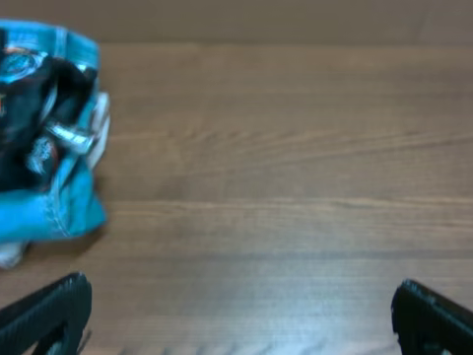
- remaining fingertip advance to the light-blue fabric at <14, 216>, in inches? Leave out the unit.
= 6.9
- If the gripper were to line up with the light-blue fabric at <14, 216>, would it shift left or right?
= left
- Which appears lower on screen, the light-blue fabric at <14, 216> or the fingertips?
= the fingertips
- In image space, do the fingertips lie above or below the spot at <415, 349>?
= above
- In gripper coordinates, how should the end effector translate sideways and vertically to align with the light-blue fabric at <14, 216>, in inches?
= left 8.3, down 3.4
